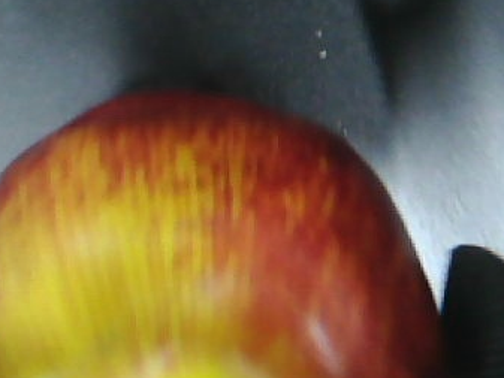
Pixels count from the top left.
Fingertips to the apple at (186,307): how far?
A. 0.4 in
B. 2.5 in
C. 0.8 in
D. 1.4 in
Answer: D. 1.4 in
